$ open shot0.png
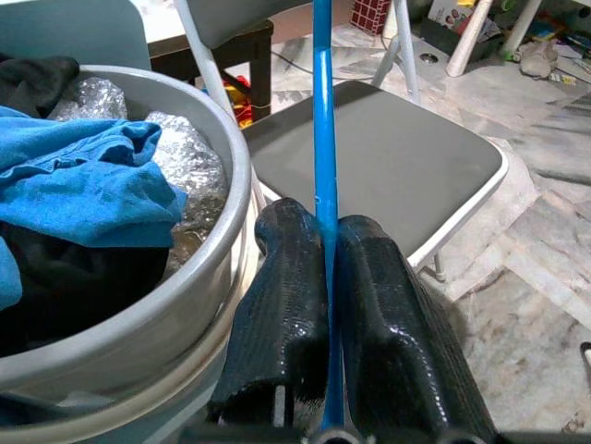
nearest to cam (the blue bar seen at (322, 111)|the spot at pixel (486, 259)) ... The blue bar seen at (322, 111).
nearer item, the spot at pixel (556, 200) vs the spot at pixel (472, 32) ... The spot at pixel (556, 200).
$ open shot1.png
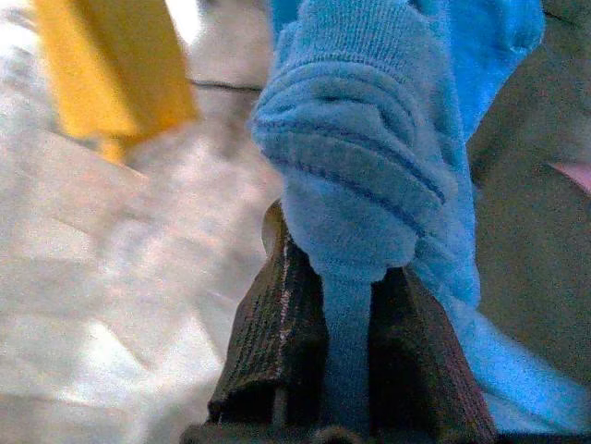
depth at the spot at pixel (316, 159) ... 6 cm.
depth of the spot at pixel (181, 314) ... 78 cm.
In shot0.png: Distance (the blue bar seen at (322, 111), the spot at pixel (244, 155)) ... 21 cm.
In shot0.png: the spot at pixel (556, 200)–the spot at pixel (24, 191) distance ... 138 cm.
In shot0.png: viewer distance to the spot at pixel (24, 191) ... 23 cm.
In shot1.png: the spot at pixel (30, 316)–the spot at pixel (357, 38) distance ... 93 cm.
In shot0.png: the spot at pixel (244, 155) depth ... 32 cm.
